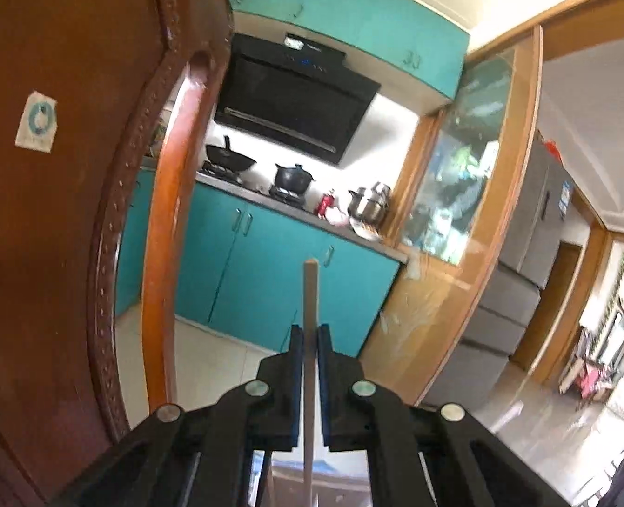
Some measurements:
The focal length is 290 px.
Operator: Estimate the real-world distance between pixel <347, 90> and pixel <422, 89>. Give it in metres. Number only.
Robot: 0.48
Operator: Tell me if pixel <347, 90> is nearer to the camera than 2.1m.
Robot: Yep.
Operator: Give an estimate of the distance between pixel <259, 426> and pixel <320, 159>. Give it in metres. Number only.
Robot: 1.83
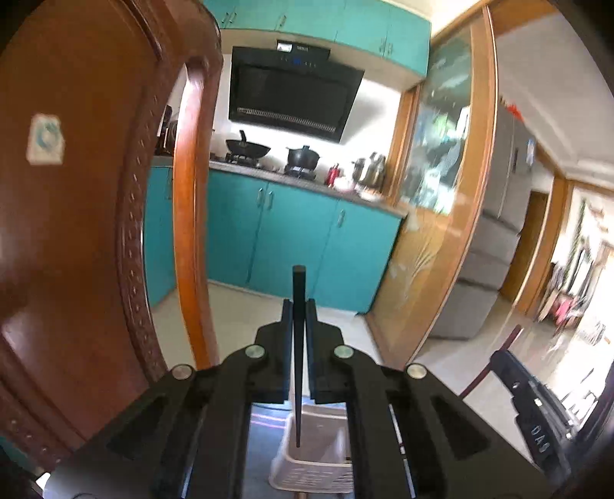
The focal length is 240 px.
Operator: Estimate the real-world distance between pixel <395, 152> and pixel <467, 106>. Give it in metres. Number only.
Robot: 0.85
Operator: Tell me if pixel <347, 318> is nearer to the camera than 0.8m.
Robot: Nope.
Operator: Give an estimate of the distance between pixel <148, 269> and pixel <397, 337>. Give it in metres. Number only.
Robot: 1.28
